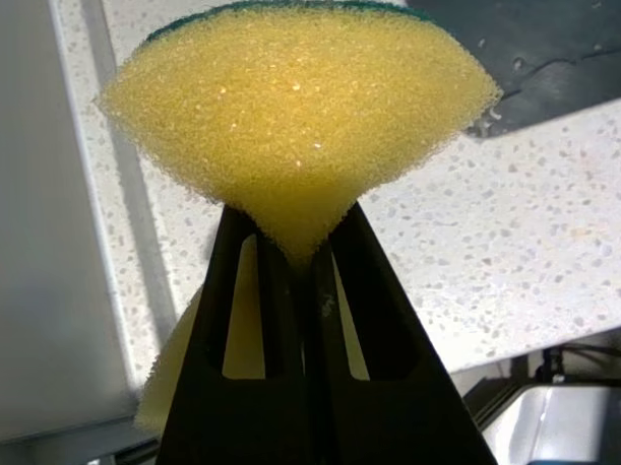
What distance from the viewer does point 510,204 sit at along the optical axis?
32.8cm

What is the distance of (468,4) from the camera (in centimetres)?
60.3

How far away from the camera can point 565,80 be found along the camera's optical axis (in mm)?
582

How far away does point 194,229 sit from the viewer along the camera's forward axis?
0.344m

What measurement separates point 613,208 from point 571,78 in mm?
302

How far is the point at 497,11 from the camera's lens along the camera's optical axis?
0.599m

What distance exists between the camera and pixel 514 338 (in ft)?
1.022

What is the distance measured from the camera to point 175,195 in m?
0.348

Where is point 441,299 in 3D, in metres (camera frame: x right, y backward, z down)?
(0.061, -0.322, 0.031)

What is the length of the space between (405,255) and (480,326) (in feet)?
0.154

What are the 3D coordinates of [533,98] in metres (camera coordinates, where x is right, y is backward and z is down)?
(0.187, -0.580, -0.114)

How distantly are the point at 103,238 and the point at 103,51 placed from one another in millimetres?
110

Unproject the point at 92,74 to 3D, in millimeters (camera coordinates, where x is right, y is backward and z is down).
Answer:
(-123, -361, -90)

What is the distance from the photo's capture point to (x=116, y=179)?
35.3 cm

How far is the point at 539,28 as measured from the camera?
594 millimetres
